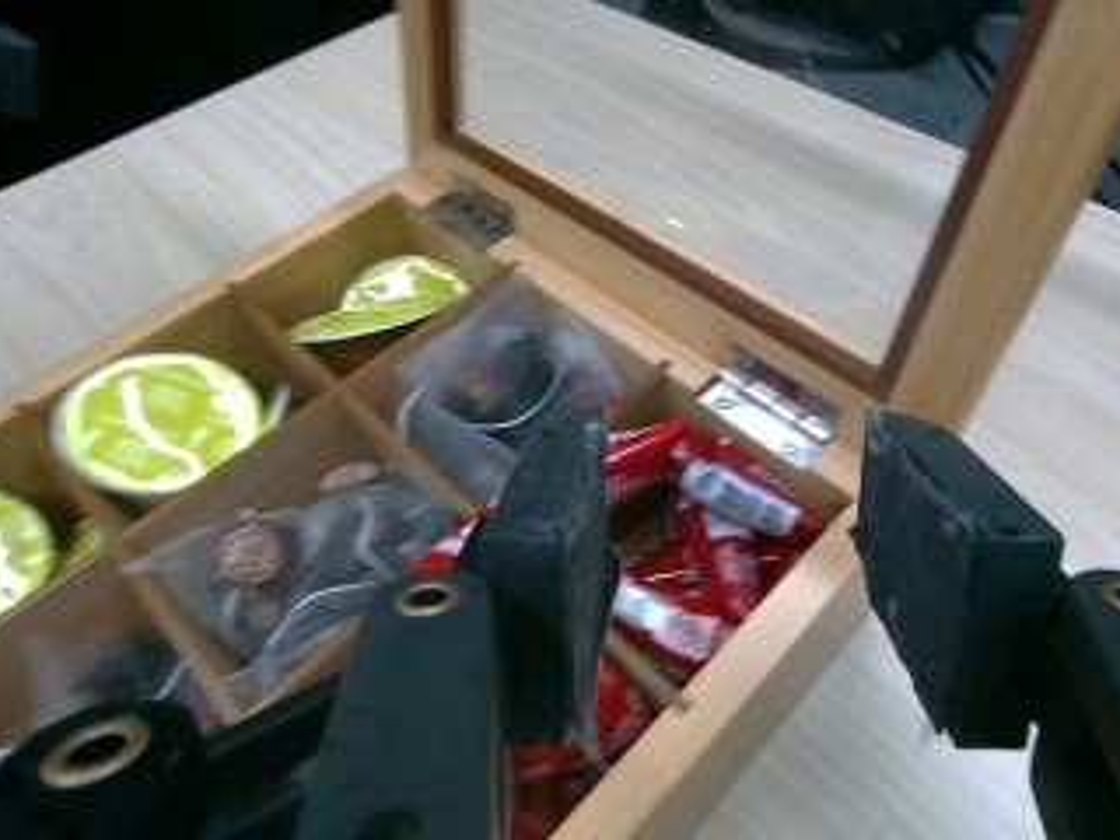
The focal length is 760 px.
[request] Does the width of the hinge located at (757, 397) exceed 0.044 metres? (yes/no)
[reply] No.
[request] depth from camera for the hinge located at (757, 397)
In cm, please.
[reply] Looks like 21.5 centimetres.
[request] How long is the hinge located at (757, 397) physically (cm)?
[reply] Roughly 3.7 centimetres at its longest.
